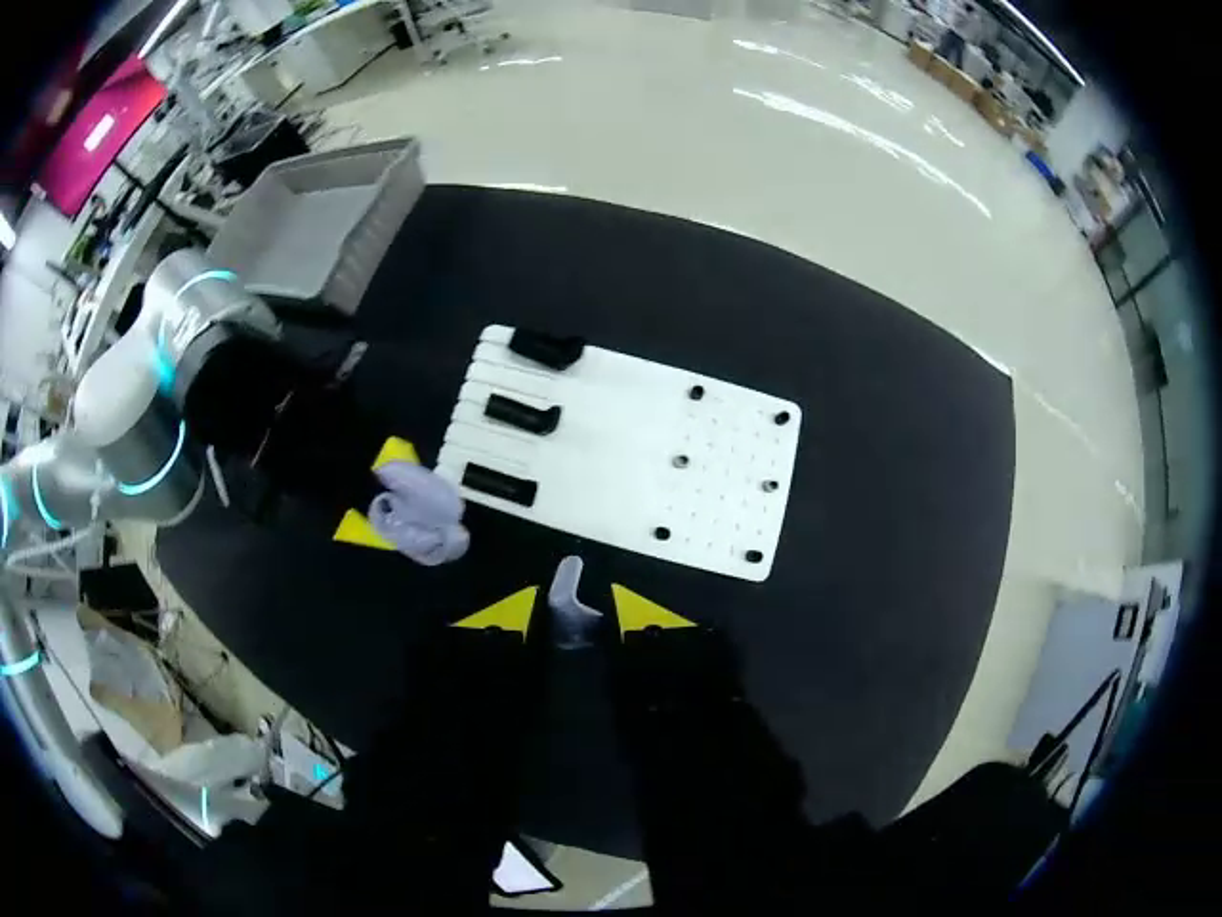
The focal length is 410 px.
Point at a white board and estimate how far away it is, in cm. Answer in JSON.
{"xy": [642, 459], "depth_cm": 32.6}
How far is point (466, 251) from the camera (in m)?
0.385
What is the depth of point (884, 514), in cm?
30.5
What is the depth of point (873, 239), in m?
0.395
